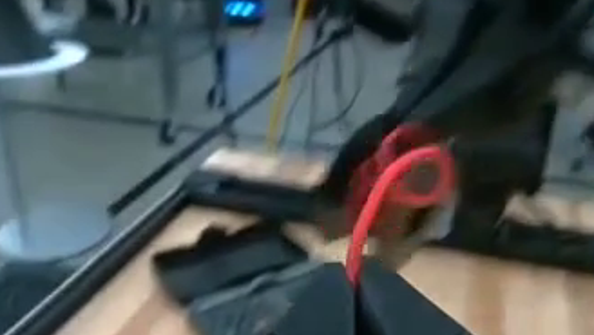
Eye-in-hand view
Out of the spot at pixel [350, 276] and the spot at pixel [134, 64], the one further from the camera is the spot at pixel [134, 64].
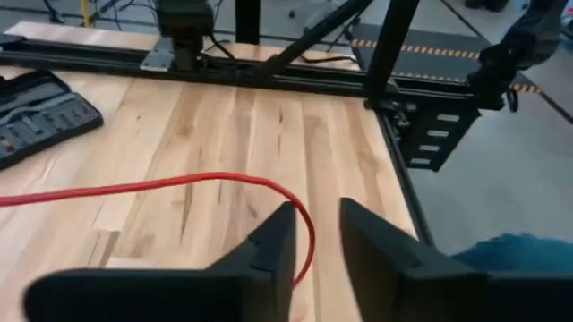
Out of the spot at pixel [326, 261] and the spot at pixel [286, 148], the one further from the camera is the spot at pixel [286, 148].
